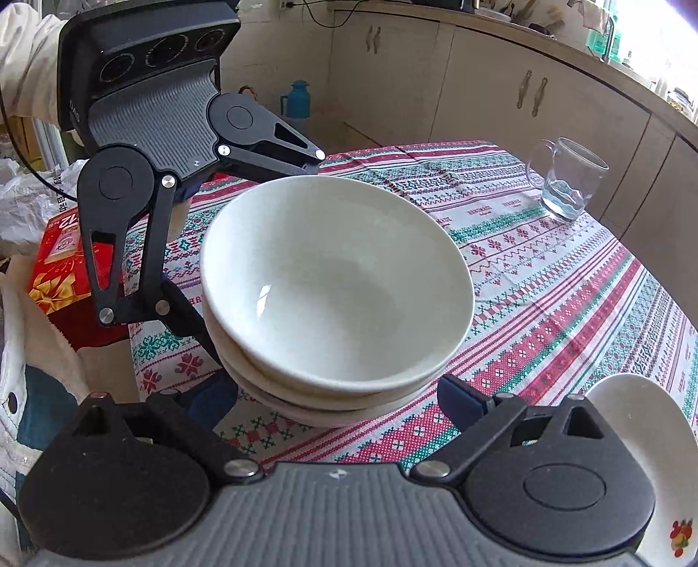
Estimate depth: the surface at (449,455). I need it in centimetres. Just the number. 6.2
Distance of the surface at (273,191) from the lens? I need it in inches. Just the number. 5.2
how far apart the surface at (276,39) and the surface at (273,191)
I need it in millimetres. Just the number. 1716
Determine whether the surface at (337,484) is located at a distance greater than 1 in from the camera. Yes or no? yes
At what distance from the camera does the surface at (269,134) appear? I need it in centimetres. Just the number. 18.1
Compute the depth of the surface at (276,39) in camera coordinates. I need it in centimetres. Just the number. 124.2
